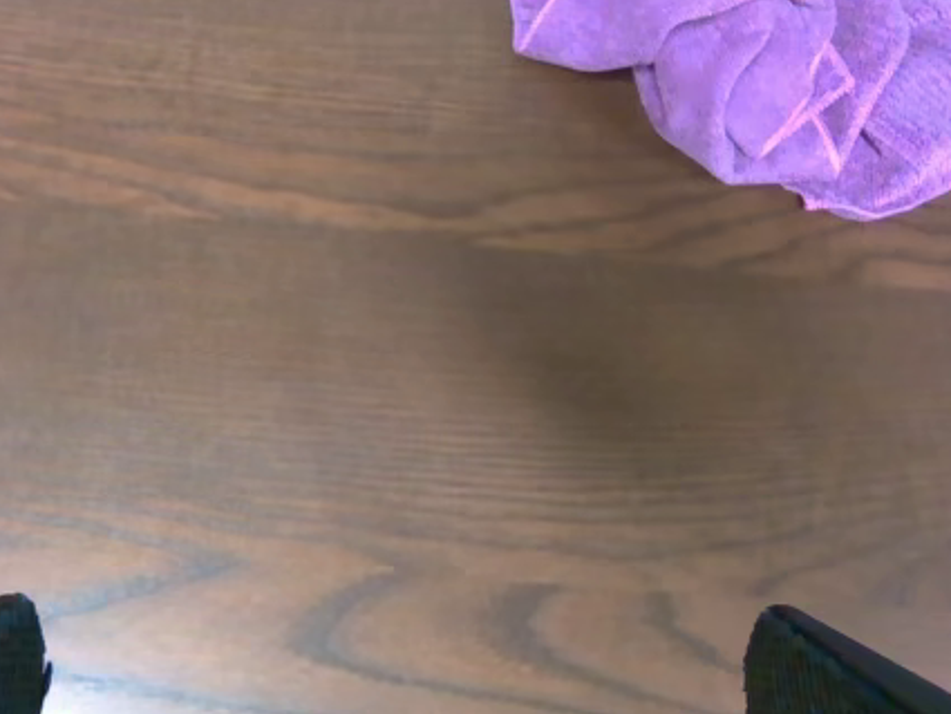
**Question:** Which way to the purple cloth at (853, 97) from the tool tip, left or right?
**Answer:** right

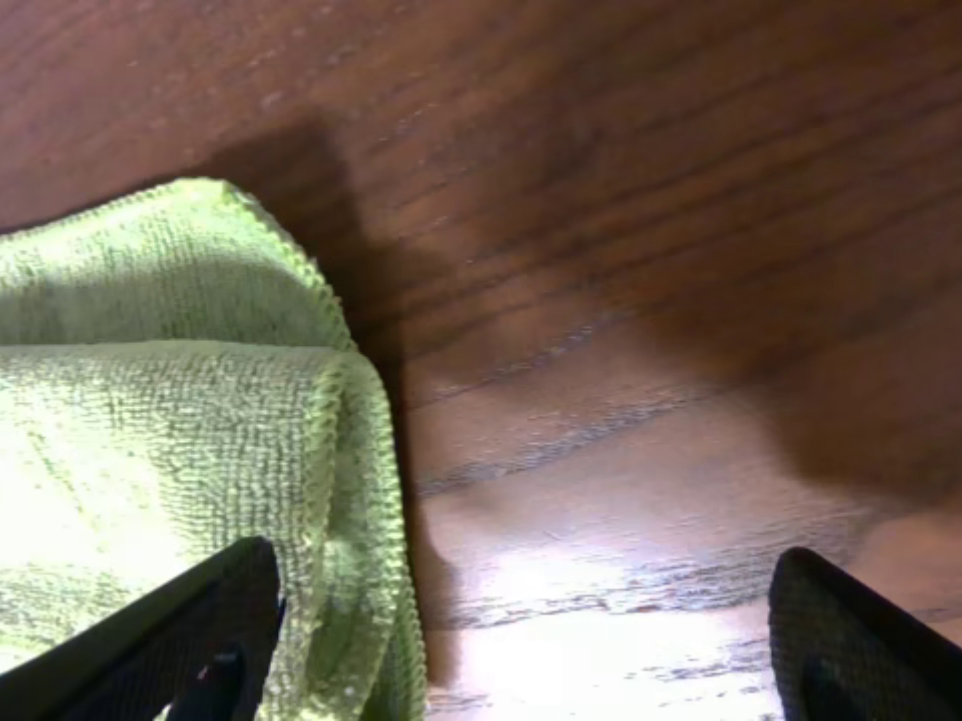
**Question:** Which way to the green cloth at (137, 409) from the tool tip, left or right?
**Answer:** left

